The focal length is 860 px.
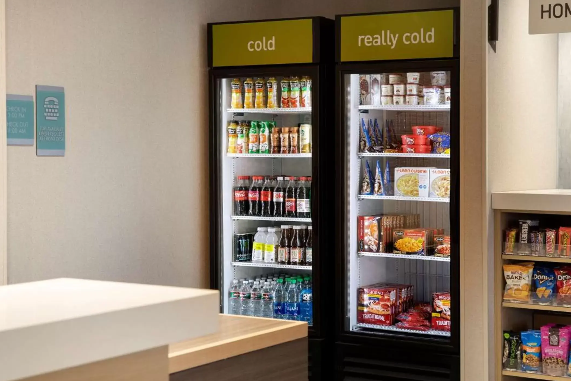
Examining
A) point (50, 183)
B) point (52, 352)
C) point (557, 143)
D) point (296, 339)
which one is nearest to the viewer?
point (52, 352)

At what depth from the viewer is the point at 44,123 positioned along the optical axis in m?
4.51

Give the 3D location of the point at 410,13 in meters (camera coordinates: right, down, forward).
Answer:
(0.71, -1.01, 4.90)

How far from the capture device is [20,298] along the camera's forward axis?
6.52 ft

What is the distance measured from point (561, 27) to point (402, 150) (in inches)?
50.3

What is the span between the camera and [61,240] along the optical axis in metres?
4.61

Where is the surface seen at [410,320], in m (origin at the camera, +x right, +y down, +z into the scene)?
(0.77, 0.79, 5.25)

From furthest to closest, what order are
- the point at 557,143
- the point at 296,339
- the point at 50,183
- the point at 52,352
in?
the point at 557,143
the point at 50,183
the point at 296,339
the point at 52,352

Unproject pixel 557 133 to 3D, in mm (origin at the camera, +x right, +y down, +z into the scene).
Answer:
(1759, -370, 5531)

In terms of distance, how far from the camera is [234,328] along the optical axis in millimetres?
3072

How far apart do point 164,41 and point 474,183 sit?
2.07 meters

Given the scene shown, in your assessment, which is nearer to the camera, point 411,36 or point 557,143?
point 411,36

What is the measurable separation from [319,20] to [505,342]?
7.11 feet

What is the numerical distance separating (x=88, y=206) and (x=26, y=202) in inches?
16.8

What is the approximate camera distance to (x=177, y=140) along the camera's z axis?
5.40 m

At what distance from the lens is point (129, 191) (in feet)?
16.6

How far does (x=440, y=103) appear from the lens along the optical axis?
4.96 metres

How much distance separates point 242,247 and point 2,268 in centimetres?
179

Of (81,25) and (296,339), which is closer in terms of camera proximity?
(296,339)

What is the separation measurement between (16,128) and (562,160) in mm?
5378

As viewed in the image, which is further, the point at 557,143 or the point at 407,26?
the point at 557,143

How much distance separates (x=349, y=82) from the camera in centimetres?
519

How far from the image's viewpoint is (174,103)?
5375 mm
